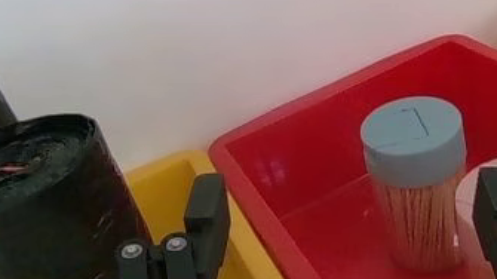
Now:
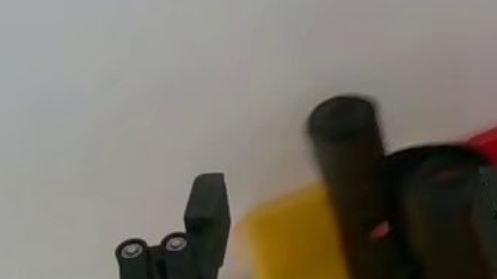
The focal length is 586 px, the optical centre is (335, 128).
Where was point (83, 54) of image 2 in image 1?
out of view
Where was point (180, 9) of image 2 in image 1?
out of view
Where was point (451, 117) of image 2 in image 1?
[193, 104]
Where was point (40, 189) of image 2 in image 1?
out of view
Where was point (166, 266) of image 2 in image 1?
on the gripper
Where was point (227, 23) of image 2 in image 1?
out of view
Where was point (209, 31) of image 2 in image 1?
out of view
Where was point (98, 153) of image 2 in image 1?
out of view
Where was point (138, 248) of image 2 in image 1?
on the gripper
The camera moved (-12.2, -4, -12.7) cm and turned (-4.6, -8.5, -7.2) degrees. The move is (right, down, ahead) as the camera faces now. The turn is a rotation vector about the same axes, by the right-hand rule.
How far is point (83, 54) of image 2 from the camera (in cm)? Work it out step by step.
In image 1: out of view, so can't triangulate
Estimated depth ≈ 36.3 cm
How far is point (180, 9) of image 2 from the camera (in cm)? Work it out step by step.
In image 1: out of view, so can't triangulate
Estimated depth ≈ 36.6 cm
